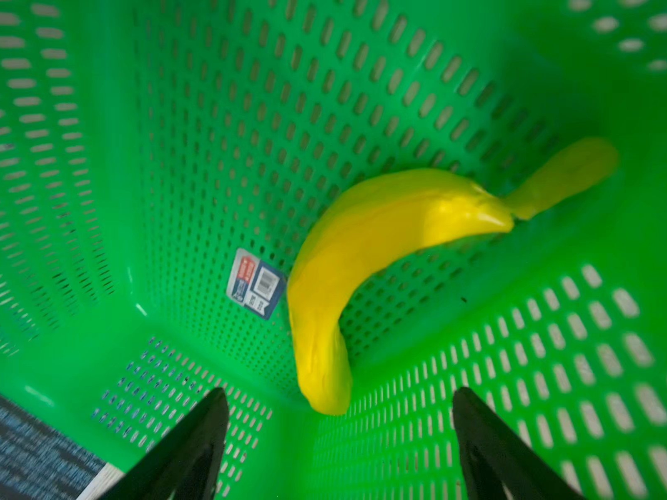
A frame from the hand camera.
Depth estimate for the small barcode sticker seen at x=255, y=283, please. 19.6 cm
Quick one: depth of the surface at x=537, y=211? 10.3 cm
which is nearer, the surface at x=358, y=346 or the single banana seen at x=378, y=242 The single banana seen at x=378, y=242
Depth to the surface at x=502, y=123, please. 9.6 cm
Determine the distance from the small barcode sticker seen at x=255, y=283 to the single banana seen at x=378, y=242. 11.1 cm
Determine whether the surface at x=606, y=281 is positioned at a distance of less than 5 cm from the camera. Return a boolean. False
